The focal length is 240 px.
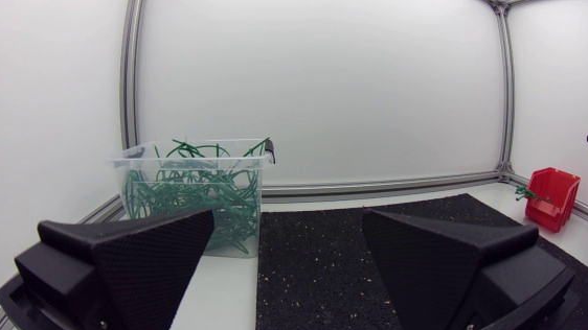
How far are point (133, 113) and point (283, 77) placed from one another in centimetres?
41.8

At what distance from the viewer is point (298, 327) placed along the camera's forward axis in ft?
0.727

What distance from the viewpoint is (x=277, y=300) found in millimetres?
265

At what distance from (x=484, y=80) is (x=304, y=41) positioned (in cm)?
70.5

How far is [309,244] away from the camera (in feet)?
1.296

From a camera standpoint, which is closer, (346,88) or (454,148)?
(346,88)

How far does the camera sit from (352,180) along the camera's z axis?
669mm

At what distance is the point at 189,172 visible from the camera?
0.311 metres

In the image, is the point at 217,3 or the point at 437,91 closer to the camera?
the point at 217,3

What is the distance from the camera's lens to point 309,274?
31.8 centimetres

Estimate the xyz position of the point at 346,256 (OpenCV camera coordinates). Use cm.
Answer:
(8.6, 14.9, 35.9)

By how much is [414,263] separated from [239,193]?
292mm

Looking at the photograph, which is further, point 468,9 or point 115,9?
point 468,9

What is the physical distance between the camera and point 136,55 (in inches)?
19.84

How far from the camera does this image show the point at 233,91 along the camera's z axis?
57.6 centimetres

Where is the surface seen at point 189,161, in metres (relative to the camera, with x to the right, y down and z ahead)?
(-0.141, -0.004, 0.301)

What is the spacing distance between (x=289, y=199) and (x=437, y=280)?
565 millimetres
